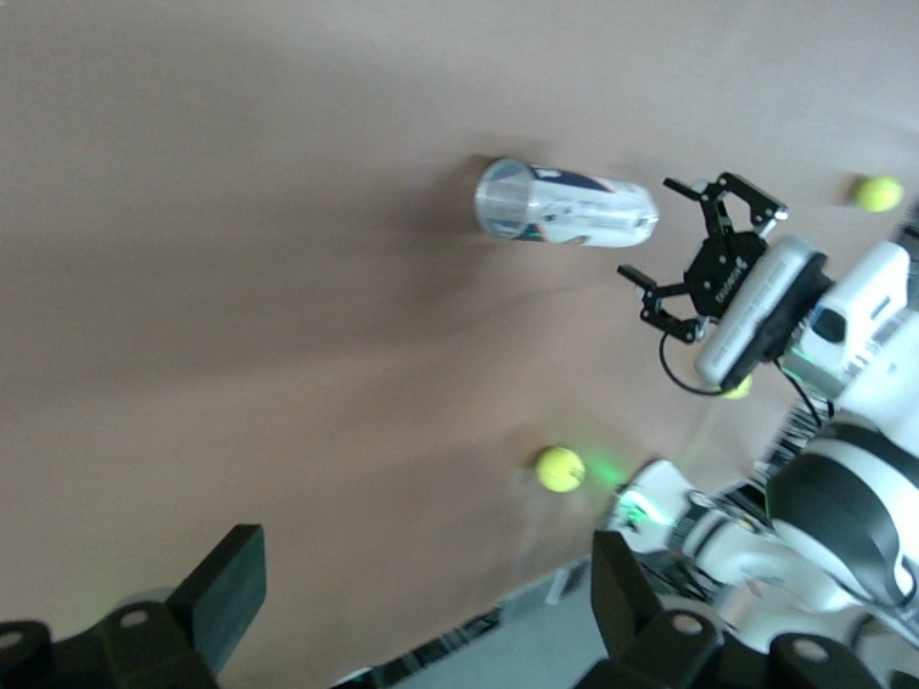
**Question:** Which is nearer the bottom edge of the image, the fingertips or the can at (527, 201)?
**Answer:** The fingertips.

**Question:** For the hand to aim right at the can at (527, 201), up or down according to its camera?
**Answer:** Up.

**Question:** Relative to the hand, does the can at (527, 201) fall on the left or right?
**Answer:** Right.

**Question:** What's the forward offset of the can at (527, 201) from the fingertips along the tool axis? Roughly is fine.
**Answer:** 36 cm.

